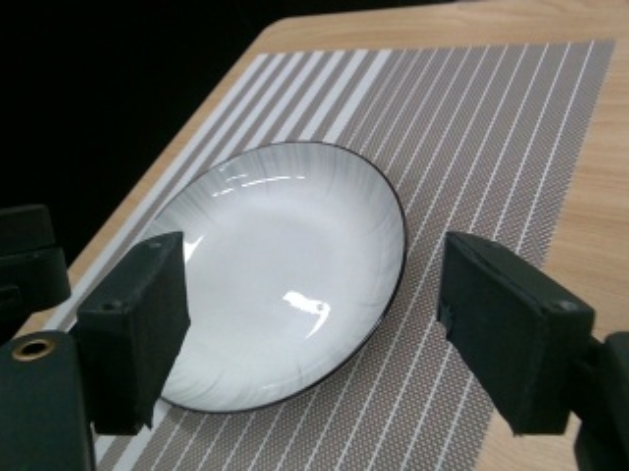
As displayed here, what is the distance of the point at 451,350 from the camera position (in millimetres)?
208

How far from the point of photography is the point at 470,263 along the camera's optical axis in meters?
0.090

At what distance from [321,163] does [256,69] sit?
19.7cm

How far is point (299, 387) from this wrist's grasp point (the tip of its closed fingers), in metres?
0.099

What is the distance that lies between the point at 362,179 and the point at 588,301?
0.416ft

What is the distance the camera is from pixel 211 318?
0.867 feet

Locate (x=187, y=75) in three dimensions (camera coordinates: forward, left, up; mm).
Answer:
(1121, 342, 431)

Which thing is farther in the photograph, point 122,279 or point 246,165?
point 246,165

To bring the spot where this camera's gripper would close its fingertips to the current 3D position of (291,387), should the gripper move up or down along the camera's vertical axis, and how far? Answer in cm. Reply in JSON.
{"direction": "down", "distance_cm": 6.4}

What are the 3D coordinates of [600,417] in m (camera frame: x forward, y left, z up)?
(0.067, -0.043, -0.027)

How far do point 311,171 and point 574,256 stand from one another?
0.507ft

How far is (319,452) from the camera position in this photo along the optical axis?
20.0cm

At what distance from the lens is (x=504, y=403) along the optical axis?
0.265 feet

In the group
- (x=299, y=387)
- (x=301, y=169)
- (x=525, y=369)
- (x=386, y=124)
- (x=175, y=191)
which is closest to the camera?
(x=525, y=369)

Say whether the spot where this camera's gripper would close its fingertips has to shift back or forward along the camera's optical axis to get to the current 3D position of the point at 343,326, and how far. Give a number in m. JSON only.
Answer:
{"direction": "forward", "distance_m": 0.109}

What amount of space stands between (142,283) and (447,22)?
0.370 m

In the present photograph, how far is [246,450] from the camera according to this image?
0.691ft

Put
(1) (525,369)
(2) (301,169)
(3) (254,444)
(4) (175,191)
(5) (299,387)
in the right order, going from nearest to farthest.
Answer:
(1) (525,369), (5) (299,387), (3) (254,444), (2) (301,169), (4) (175,191)

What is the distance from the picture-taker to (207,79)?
1175 mm

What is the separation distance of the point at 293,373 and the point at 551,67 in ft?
0.843

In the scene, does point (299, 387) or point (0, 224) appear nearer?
point (299, 387)

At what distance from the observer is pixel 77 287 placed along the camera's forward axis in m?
0.325

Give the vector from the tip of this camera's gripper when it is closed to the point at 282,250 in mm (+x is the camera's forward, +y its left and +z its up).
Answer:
(163, 21, -3)

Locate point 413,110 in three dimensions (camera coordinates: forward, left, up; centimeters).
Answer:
(31.3, -7.0, 9.0)

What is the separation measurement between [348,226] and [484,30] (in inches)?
8.07

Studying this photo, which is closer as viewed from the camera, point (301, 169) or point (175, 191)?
point (301, 169)

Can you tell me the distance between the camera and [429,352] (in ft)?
0.691
